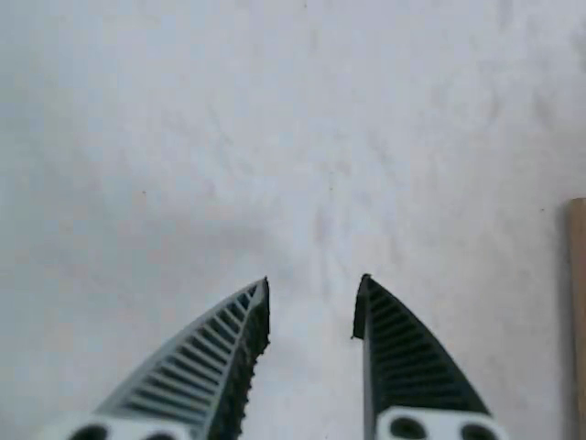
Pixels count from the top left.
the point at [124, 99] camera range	160 mm
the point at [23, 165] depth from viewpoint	160 mm
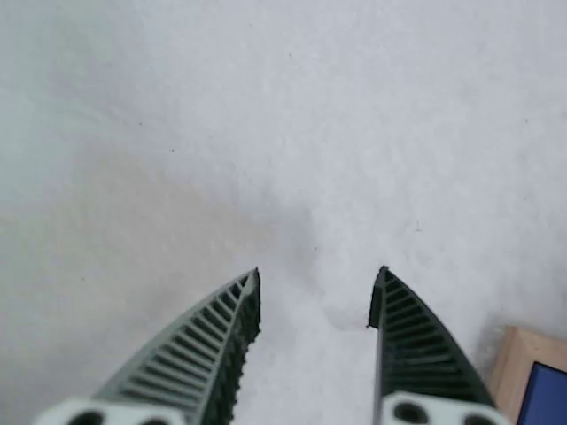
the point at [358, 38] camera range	156 mm
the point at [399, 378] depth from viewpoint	84 mm
